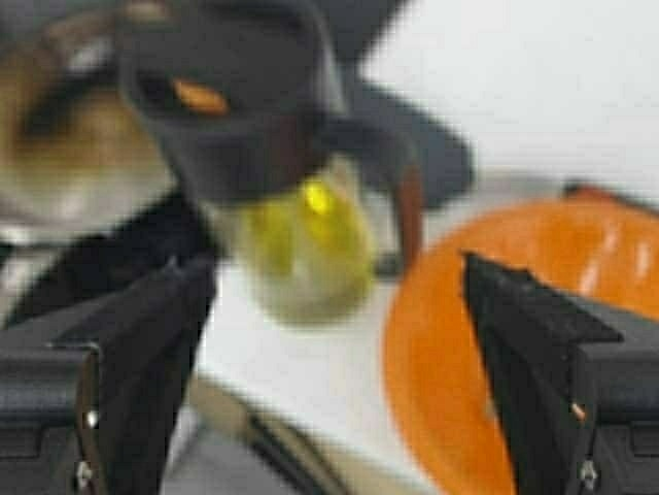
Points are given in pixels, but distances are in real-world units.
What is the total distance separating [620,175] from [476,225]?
10.3 cm

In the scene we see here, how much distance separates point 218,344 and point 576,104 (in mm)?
270

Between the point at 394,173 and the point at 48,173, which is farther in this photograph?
the point at 48,173

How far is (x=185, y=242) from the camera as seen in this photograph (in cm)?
39.9

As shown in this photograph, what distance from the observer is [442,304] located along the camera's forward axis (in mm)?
344

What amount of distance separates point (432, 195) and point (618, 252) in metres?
0.107

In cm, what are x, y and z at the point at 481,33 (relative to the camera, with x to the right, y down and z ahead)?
(8.6, -14.2, 46.9)

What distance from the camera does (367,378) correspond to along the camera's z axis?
13.87 inches

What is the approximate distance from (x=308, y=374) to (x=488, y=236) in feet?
0.406

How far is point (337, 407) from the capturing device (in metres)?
0.347

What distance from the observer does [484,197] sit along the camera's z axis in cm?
39.8

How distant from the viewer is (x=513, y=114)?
42.9 cm

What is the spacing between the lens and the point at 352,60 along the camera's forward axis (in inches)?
18.28

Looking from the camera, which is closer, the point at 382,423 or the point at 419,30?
the point at 382,423

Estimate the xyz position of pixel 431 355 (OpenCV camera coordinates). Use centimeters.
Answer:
(3.6, 6.2, 33.2)

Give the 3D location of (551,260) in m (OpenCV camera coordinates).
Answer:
(0.104, 0.015, 0.362)

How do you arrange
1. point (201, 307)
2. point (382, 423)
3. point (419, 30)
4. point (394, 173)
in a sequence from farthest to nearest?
point (419, 30) > point (382, 423) > point (394, 173) > point (201, 307)

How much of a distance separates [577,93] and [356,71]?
148mm

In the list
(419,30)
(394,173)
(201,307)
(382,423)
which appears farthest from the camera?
(419,30)

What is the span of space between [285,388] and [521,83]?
25.2 cm

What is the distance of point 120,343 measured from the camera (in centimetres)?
9.0

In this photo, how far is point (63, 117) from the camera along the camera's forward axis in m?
0.444

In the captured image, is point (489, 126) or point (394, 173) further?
point (489, 126)
